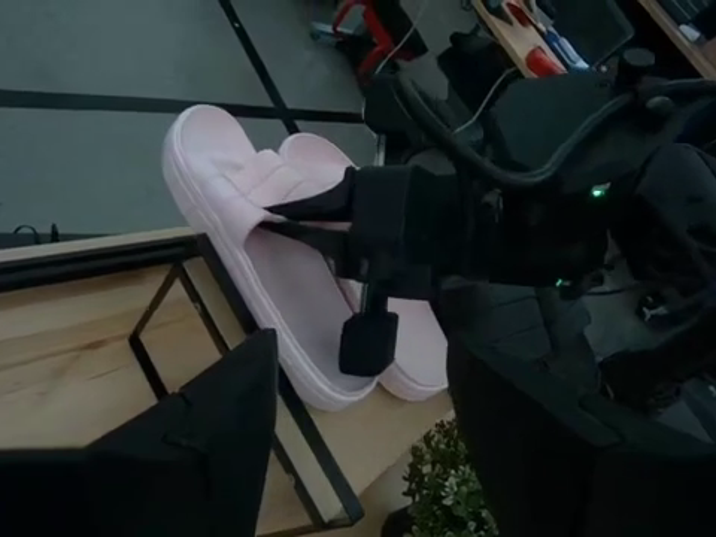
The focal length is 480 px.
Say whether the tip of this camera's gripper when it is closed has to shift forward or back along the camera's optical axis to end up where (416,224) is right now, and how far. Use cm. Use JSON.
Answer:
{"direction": "forward", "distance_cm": 16.3}

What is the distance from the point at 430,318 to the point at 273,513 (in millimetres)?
226

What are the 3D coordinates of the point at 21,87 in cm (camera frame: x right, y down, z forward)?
(-106.8, -57.7, 144.3)

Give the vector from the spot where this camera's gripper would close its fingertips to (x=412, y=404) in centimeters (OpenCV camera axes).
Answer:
(4.1, 8.9, 27.8)

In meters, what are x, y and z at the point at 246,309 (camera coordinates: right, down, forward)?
(-0.076, 0.028, 0.322)

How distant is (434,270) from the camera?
287mm

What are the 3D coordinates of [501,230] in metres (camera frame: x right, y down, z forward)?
(0.078, -0.021, 0.272)

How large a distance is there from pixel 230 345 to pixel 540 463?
0.284 meters

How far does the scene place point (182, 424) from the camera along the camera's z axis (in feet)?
0.203

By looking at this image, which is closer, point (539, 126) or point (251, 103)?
point (539, 126)

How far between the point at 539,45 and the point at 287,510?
2.103 metres

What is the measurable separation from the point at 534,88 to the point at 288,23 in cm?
271.7

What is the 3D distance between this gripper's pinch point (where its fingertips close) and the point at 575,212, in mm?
180

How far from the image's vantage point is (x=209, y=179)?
338 millimetres

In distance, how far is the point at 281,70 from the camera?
2325 mm

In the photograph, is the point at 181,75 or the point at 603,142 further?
the point at 181,75

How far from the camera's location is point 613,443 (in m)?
0.061

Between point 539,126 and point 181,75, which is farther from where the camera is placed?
point 181,75

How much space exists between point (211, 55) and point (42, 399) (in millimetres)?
2049

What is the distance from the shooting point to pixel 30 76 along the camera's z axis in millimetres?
1481

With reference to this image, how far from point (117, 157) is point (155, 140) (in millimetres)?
178

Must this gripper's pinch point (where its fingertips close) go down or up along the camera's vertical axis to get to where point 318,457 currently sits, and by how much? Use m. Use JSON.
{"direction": "down", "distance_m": 0.104}

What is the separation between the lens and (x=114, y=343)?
1.381ft

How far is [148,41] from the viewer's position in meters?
1.895

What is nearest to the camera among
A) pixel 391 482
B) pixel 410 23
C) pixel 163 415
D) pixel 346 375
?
pixel 163 415

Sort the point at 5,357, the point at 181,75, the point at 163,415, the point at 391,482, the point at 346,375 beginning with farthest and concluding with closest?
the point at 181,75 > the point at 391,482 > the point at 5,357 > the point at 346,375 > the point at 163,415

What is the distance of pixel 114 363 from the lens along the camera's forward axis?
0.413 metres
